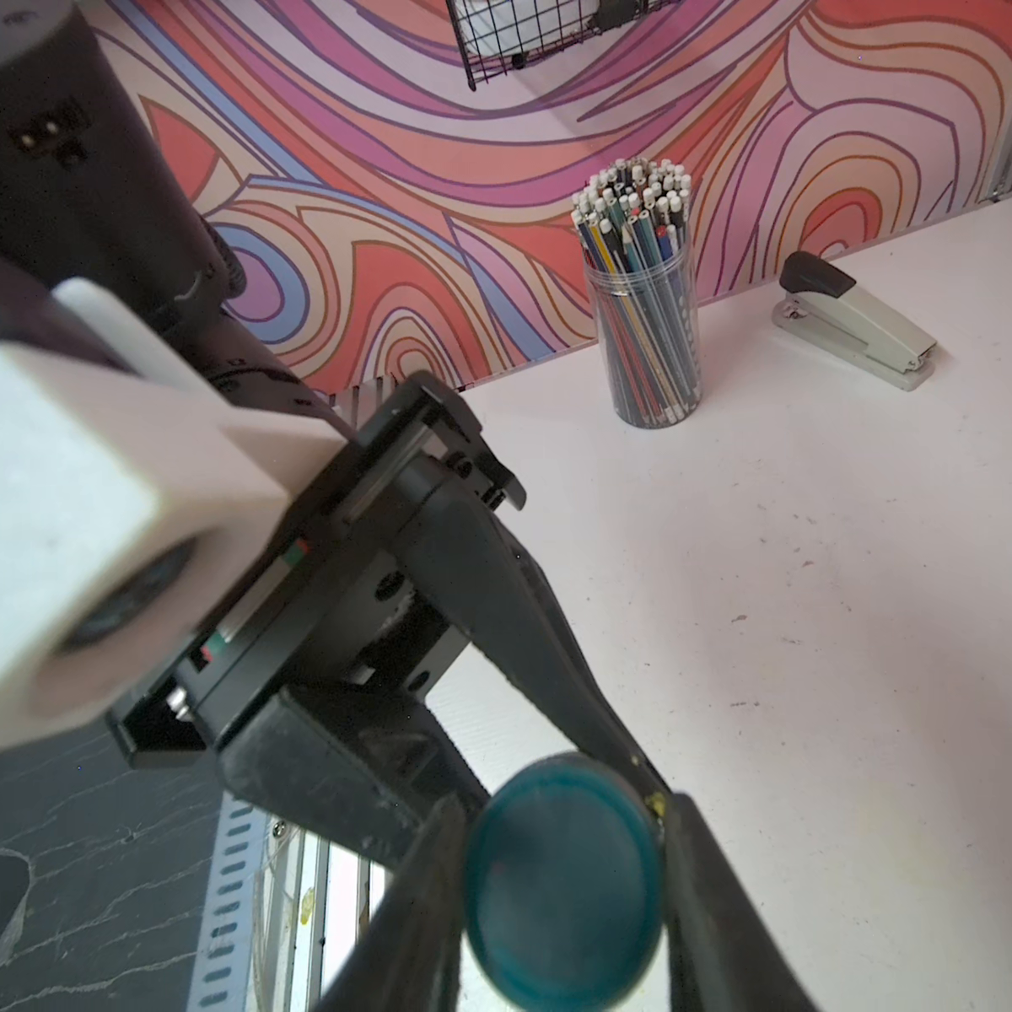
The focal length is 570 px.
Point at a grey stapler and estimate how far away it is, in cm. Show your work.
Location: (830, 310)
Endpoints: (780, 282), (933, 361)
Apparent size = sqrt((933 - 780)^2 + (361 - 282)^2) = 172 px
Actual size: about 14.4 cm
Distance = focal length * actual size / apparent size = 570 * 14.4 / 172 = 47.7 cm
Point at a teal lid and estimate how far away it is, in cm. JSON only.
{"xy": [566, 873], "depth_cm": 9.0}
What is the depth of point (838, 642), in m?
0.37
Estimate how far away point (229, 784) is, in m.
0.11
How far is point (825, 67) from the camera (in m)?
0.53
